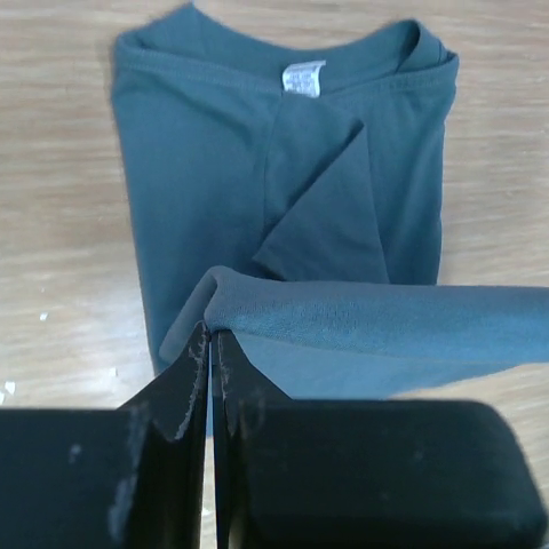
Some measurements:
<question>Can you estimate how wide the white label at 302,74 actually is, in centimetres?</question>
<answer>2.4 centimeters.</answer>
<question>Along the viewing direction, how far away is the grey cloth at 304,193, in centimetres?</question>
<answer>31.5 centimeters.</answer>
